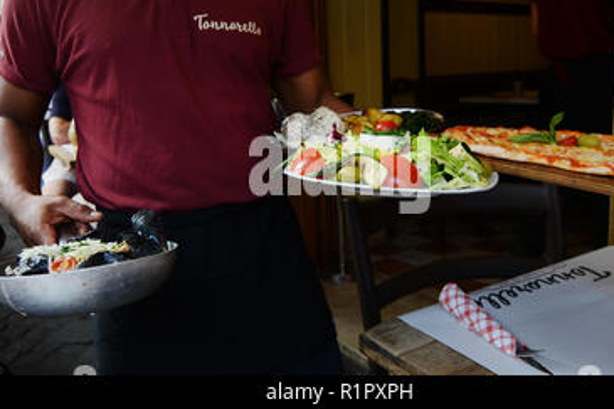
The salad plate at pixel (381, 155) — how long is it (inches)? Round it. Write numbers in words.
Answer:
Eleven inches.
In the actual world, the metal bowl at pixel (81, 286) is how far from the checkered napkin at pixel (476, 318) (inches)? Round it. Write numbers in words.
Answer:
Nineteen inches.
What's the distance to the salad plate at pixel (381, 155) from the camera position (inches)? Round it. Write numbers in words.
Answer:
Forty-nine inches.
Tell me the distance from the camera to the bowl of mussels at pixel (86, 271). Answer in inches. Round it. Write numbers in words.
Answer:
Forty inches.
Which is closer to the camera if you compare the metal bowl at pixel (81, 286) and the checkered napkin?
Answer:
The metal bowl.
